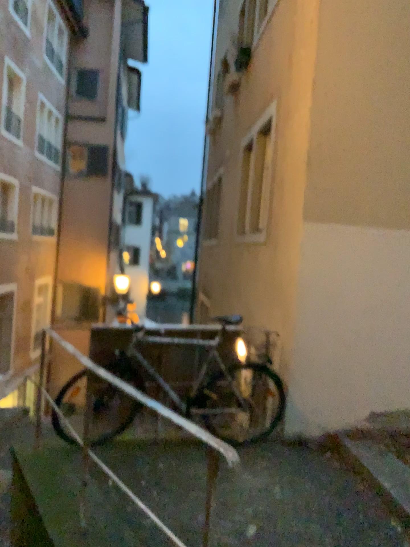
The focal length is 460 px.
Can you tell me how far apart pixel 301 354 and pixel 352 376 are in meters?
0.48

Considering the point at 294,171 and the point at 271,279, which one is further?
the point at 271,279

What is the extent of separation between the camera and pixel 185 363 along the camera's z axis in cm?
379

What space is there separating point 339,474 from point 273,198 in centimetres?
263

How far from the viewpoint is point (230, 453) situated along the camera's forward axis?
65.1 inches

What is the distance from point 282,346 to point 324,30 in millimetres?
2657

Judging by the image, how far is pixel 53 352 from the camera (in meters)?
3.30

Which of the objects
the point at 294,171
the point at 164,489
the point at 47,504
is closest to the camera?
the point at 47,504

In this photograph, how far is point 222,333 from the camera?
3.85 meters

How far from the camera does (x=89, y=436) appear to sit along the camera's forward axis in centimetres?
349

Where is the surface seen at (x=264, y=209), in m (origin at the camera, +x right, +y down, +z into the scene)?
(0.64, -0.61, 4.86)

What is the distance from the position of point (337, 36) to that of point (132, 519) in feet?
12.5

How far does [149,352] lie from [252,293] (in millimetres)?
1541

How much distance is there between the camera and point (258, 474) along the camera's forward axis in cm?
323

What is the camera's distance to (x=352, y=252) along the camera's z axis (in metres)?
3.83

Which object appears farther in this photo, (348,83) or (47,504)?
(348,83)

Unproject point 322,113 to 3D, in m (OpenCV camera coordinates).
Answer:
(0.97, -1.26, 3.77)

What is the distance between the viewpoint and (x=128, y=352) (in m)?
3.59

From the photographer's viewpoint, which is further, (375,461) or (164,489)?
(375,461)

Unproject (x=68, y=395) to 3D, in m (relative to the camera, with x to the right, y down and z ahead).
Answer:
(-0.96, 0.91, 3.27)

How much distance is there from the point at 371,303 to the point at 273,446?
143 centimetres

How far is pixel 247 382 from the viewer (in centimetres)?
375

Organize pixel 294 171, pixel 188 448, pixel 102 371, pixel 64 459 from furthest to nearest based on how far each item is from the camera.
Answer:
pixel 294 171 > pixel 188 448 > pixel 64 459 > pixel 102 371
